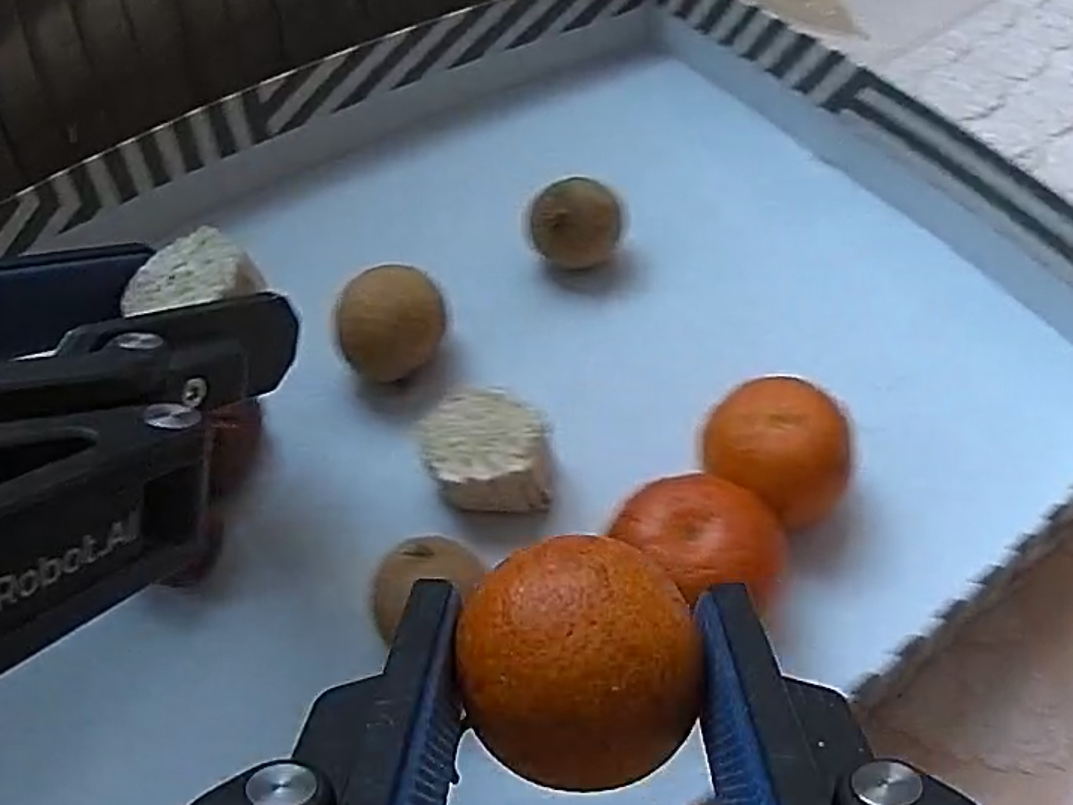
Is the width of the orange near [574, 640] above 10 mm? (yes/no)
yes
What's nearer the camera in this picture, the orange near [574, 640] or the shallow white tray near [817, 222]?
orange
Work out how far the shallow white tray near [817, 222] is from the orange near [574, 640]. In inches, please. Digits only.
7.2
